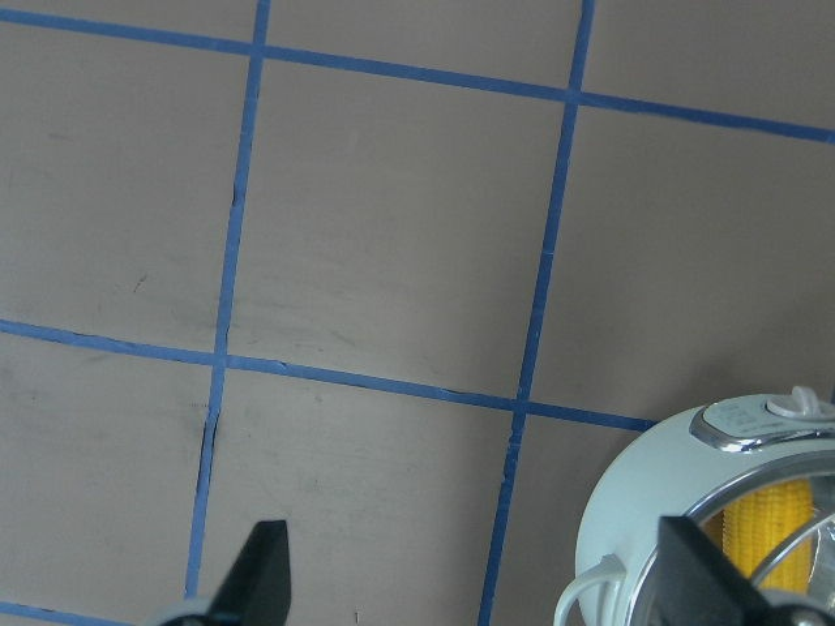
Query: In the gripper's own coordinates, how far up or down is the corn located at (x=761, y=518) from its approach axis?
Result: In the gripper's own frame, the vertical correction needed to align with the corn located at (x=761, y=518) is 95mm down.
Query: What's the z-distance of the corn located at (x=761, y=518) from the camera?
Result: The camera is separated from the corn located at (x=761, y=518) by 382mm.
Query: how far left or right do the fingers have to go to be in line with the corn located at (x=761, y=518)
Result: The left-right offset of the corn located at (x=761, y=518) with respect to the end effector is 204mm right.
